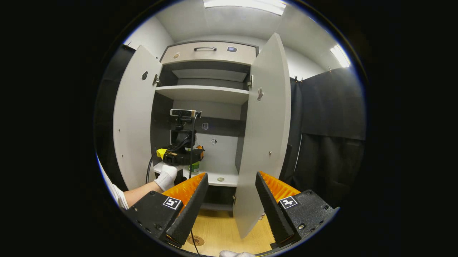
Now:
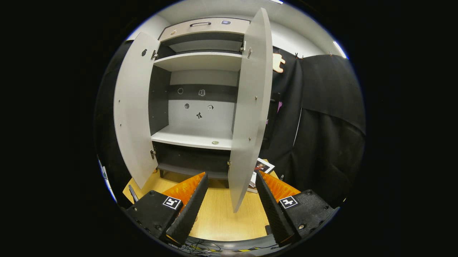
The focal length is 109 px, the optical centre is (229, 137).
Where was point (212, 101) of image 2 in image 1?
[216, 135]
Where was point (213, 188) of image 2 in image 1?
[218, 217]
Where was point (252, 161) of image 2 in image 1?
hidden
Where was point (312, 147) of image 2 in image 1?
[313, 170]
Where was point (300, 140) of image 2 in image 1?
[301, 165]
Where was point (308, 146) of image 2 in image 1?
[309, 170]
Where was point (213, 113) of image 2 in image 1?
[217, 148]
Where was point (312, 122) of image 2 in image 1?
[313, 146]
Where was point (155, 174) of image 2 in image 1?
hidden
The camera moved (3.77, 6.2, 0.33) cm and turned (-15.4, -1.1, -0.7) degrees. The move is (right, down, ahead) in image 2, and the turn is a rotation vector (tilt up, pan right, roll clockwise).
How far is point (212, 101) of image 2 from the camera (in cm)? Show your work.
In image 1: (216, 135)
Lens distortion: too large to triangulate
Depth by eye ≈ 64.4 cm
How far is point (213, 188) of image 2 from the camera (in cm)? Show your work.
In image 1: (218, 217)
Lens distortion: too large to triangulate
Depth by eye ≈ 60.6 cm
